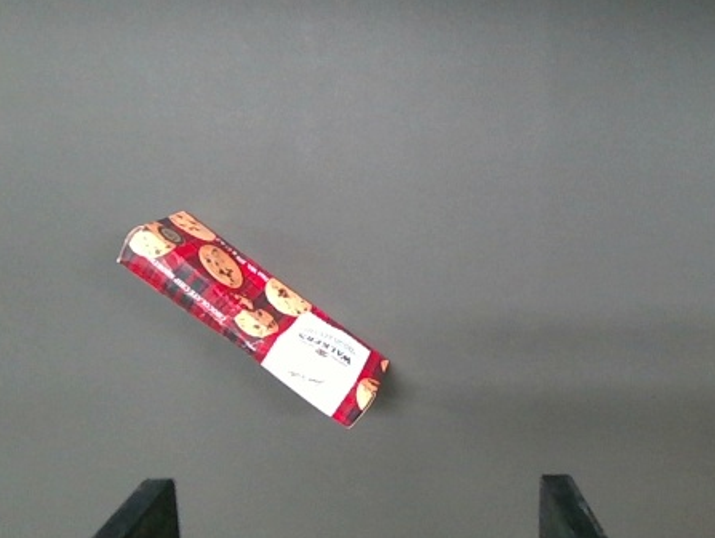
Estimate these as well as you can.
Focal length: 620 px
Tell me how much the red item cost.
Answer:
Can't tell from the photo.
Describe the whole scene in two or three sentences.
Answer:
A red tartan Walker's packet with pictures of chocolate chip cookies lies diagonally on a plain grey surface. Two dark gripper fingers poke in at the bottom edge, and the rest of the surface is empty.
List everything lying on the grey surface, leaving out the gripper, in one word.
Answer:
Packet
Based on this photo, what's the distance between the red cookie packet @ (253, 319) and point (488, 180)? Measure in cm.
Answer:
23.1 cm.
